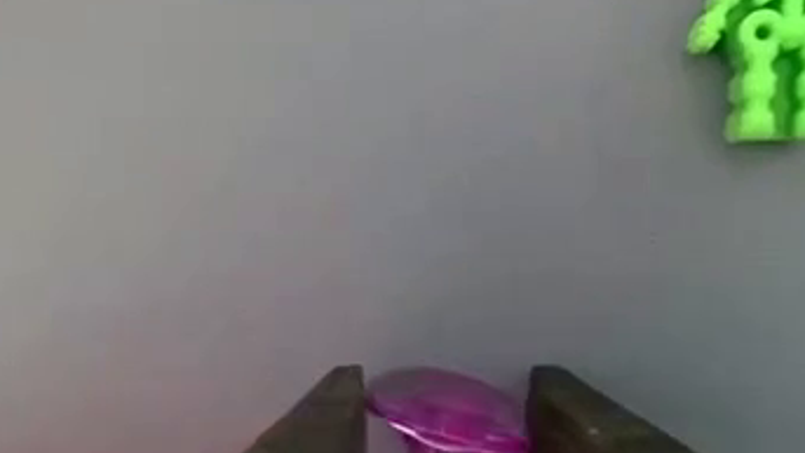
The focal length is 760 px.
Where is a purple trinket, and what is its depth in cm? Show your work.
Pixel: (444, 430)
Edges: (404, 447), (521, 414)
Size in pixels = √((521 − 404)² + (447 − 414)²) = 122 px
Actual size ≈ 1.7 cm
Depth = focal length × actual size / size in pixels = 760 × 1.7 / 122 = 10.6 cm
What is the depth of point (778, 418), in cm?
9.7
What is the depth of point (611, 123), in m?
0.098
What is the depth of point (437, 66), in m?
0.102
